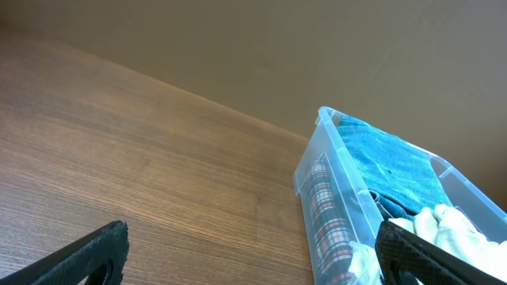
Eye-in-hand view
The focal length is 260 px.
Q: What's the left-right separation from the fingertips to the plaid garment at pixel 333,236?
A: My estimate is 0.092 m right.
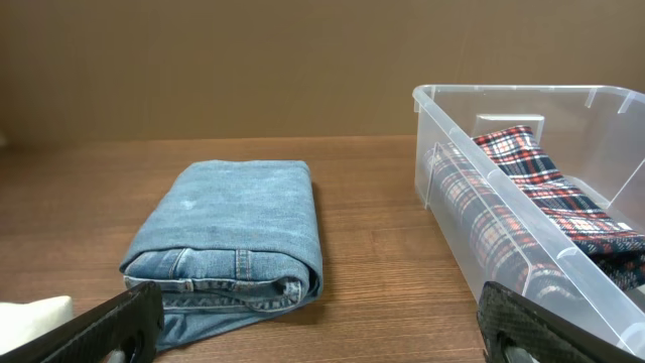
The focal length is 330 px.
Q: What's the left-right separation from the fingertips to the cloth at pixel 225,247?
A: My estimate is 0.084 m left.
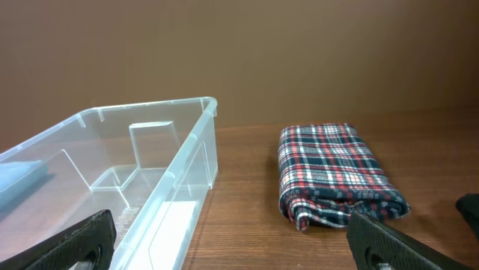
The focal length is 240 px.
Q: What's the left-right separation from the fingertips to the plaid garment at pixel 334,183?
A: My estimate is 0.127 m right.
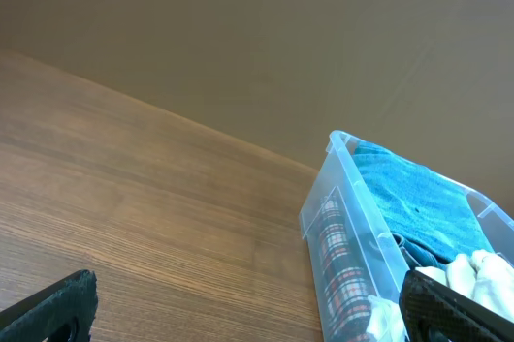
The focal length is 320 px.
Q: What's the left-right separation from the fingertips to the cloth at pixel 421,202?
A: My estimate is 0.222 m right.
